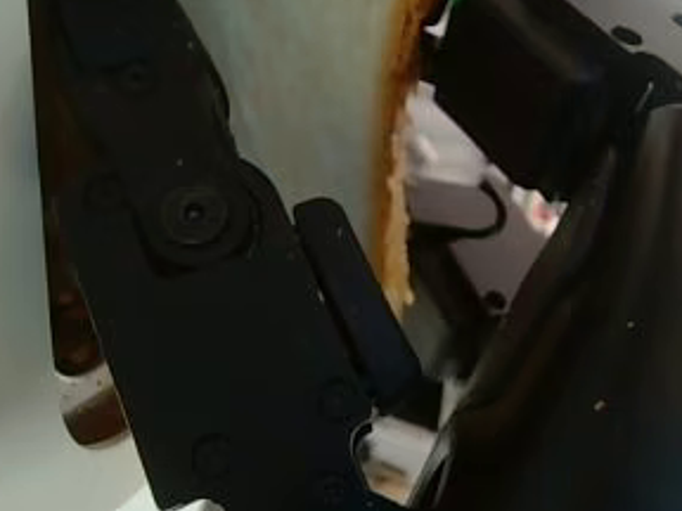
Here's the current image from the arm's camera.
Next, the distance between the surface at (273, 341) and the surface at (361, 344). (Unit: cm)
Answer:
1.0 centimetres
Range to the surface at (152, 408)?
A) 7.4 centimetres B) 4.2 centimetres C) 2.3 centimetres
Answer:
A
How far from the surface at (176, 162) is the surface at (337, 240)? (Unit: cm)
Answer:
1.9 centimetres
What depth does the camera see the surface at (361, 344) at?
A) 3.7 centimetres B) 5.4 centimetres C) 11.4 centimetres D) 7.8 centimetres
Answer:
D
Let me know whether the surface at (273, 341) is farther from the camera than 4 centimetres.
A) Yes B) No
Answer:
A
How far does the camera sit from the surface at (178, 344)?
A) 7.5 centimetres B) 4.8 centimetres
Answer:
A
